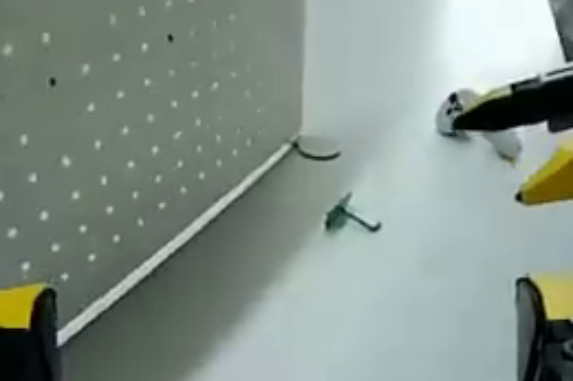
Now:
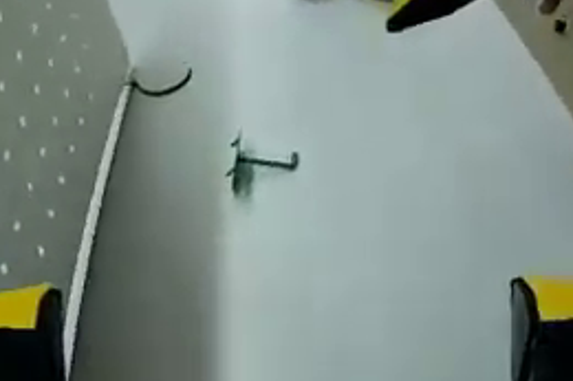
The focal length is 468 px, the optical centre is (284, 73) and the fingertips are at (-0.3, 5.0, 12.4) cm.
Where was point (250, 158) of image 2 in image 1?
[349, 212]
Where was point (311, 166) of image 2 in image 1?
[387, 235]
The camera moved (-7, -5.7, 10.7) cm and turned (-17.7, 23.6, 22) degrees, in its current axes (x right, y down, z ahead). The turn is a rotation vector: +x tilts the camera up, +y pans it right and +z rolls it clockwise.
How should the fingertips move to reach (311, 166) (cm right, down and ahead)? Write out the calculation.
Same point in image 1: (387, 235)
Lens distortion: too large to triangulate
Depth ≈ 31.2 cm
Right of the camera = (x - centre x) × depth / focal length = (311 - 284) × 31.2 / 468 = 1.8 cm
Down from the camera = (y - centre y) × depth / focal length = (166 - 73) × 31.2 / 468 = 6.2 cm
From the fingertips = (right, down, depth) - fingertips = (1.8, 6.2, 31.2) - (-0.3, 5.0, 12.4) = (2.1, 1.2, 18.8) cm
Between the fingers? no
